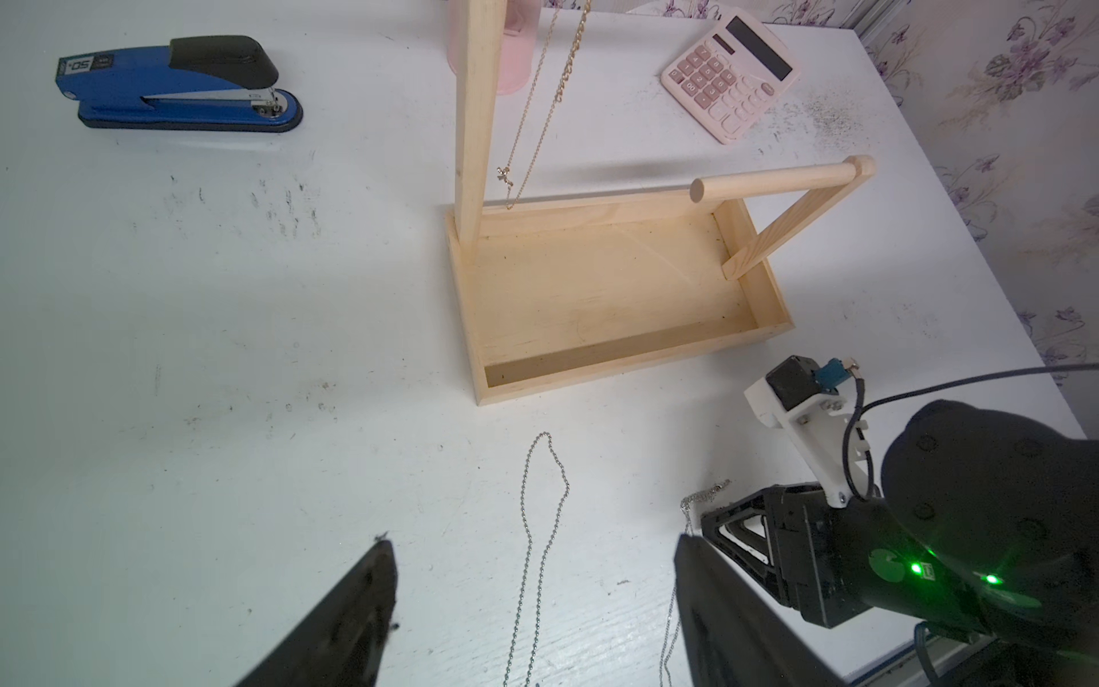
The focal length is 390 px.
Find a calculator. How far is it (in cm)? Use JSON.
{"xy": [727, 79], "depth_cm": 47.2}
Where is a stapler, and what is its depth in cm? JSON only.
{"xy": [200, 82], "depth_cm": 29.9}
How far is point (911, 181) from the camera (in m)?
0.530
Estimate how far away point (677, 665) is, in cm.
28.9
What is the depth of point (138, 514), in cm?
24.6
